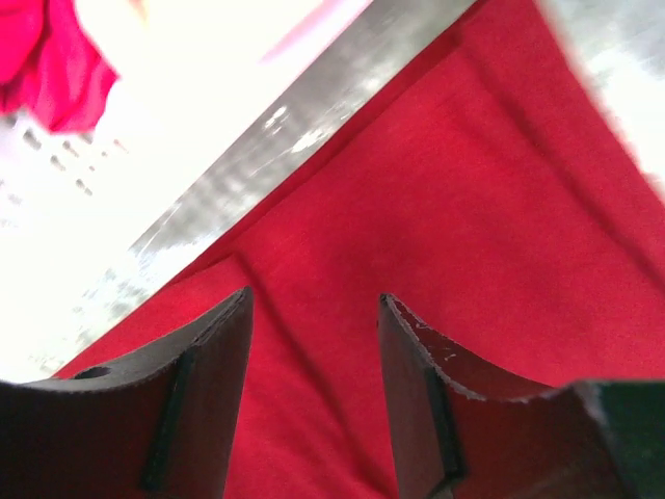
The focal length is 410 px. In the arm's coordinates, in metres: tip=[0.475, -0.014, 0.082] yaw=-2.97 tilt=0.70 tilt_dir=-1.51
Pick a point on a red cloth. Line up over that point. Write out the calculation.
Red cloth: at (54, 75)
Going straight down, the gripper lands at: (309, 260)
Gap right in the picture ≈ -0.112 m
Gap up in the picture ≈ 0.087 m
Picture right, in the arm's axes = (cos(yaw), sin(yaw)) = (cos(-2.97), sin(-2.97)) = (-0.985, -0.171)
Picture up, in the arm's axes = (-sin(yaw), cos(yaw)) = (0.171, -0.985)
Move = gap right × picture right + gap up × picture up = -0.112 × (-0.985, -0.171) + 0.087 × (0.171, -0.985) = (0.125, -0.067) m
New position = tip + move = (0.475, -0.014) + (0.125, -0.067) = (0.600, -0.081) m
Length of the move = √(0.125² + (-0.067)²) = 0.142 m
Lined up to begin with (within 0.02 m)? 0.142 ≥ 0.02, so no
